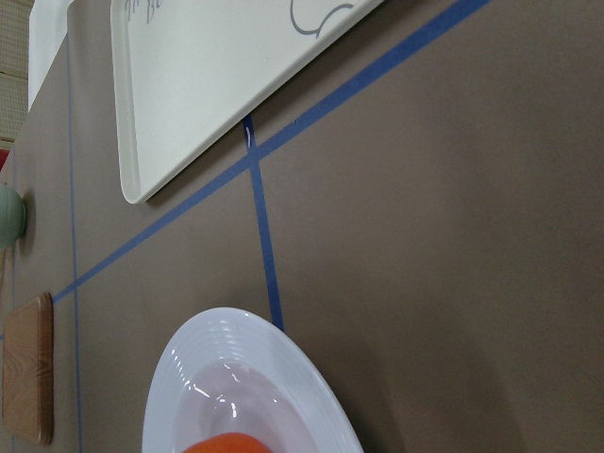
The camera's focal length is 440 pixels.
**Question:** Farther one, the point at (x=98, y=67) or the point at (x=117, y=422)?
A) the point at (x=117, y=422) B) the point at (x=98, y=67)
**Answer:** B)

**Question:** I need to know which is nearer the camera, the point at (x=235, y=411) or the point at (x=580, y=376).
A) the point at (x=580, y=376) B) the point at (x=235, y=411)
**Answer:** A)

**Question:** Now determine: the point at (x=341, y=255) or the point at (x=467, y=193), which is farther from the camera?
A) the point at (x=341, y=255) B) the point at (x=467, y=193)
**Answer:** A)

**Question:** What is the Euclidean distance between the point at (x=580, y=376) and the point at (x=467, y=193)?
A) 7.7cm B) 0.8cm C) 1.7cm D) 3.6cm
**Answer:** A)

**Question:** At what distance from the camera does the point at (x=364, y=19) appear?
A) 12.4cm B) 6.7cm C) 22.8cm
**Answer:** C)

